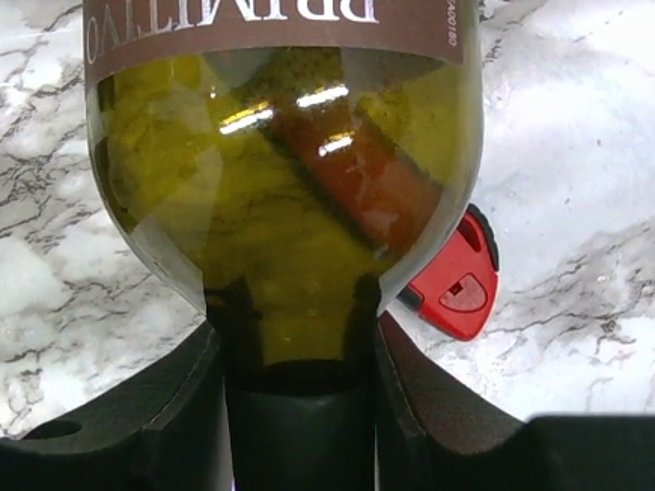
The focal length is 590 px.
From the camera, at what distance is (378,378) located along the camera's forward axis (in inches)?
4.14

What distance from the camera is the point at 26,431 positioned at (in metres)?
0.204

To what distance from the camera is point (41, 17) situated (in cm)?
19.7

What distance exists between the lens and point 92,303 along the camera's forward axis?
0.203 metres

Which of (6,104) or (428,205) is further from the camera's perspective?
(6,104)

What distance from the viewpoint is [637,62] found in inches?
8.38

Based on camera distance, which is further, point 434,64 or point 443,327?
point 443,327

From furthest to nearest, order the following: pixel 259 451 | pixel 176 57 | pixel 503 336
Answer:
pixel 503 336, pixel 259 451, pixel 176 57

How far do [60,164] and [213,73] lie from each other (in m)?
0.141

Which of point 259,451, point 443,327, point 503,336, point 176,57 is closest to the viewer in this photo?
point 176,57

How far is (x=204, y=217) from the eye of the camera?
88 millimetres

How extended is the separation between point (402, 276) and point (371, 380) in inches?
0.85

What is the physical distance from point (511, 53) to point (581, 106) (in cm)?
3.2

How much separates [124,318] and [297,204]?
13.8cm

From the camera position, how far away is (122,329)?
0.671ft

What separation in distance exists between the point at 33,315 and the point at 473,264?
15.0cm

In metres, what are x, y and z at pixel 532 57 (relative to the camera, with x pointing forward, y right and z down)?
(0.210, 0.073, -0.067)

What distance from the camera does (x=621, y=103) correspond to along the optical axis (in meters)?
0.213

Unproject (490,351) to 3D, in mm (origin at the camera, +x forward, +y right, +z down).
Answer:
(215, 59, 39)

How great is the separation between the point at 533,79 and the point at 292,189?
156 millimetres

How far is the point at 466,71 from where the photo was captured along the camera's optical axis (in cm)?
9.7

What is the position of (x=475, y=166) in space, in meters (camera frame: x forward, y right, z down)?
(0.110, 0.028, -0.015)
